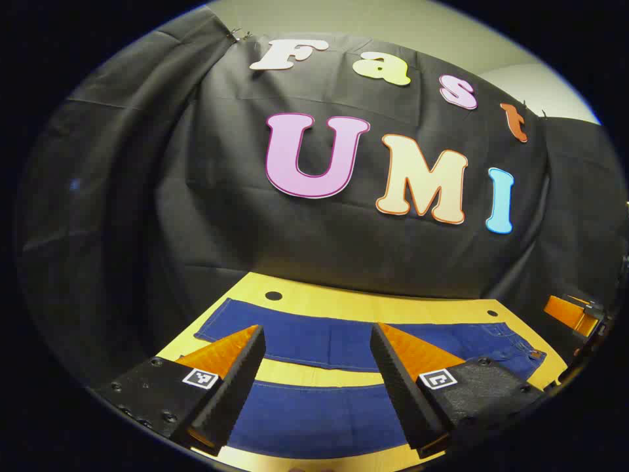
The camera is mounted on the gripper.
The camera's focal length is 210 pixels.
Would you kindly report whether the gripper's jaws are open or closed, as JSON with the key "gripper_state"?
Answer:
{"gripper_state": "open"}
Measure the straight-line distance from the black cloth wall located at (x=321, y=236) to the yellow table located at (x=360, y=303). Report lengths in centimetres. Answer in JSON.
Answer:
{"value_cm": 26.3}
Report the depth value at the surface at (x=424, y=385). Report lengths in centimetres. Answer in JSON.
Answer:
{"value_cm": 5.5}
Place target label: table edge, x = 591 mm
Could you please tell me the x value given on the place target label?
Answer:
591 mm
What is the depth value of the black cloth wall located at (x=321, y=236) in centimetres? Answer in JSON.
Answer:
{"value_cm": 64.3}
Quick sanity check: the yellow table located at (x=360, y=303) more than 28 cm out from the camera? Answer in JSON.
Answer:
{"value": true}
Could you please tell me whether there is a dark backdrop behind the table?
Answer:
Yes, a black cloth hangs behind the table.
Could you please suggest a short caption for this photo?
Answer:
Gripper above a pair of jeans
